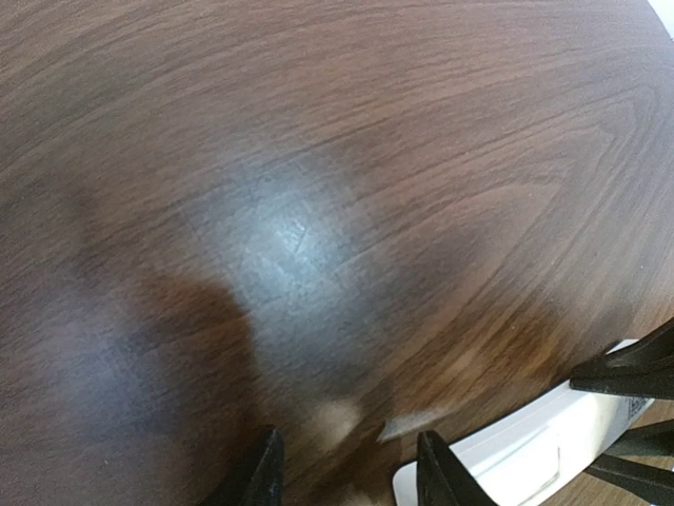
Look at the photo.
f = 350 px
what depth is the point at (653, 310) at
No need to be exact.
165 mm

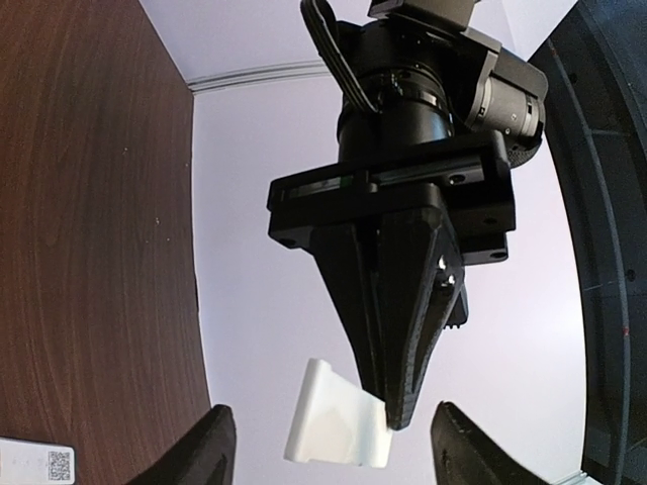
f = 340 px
what depth is the point at (79, 177) at
No need to be exact.
310 mm

